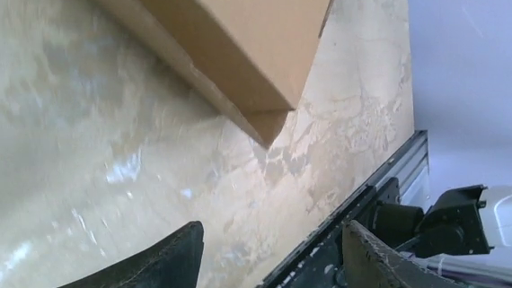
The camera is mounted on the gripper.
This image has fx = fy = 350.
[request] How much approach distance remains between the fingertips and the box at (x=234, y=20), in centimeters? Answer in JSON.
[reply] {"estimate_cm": 9.7}
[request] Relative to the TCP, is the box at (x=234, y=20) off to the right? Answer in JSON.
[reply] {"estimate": false}
